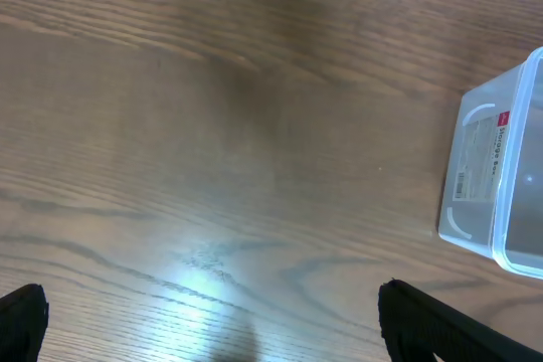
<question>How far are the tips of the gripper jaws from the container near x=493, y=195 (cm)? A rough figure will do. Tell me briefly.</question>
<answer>Distance from the fingertips to the container: 27 centimetres.</answer>
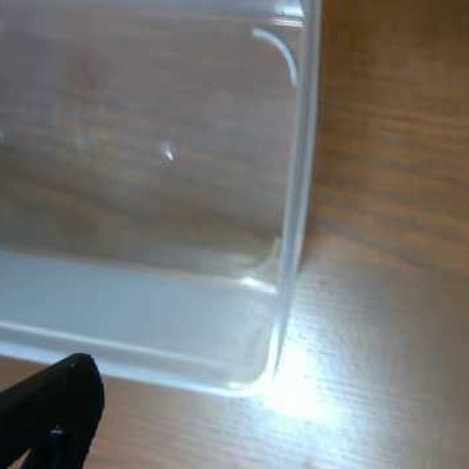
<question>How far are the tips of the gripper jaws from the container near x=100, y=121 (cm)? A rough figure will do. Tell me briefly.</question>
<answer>Distance from the fingertips to the container: 24 centimetres.</answer>
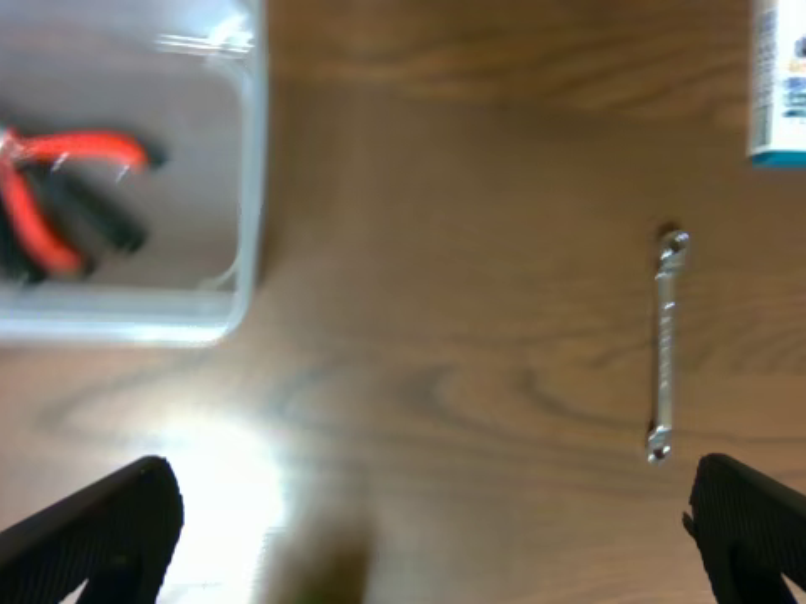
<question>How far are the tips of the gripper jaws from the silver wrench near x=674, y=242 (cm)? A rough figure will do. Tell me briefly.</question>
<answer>Distance from the fingertips to the silver wrench: 35 centimetres.</answer>
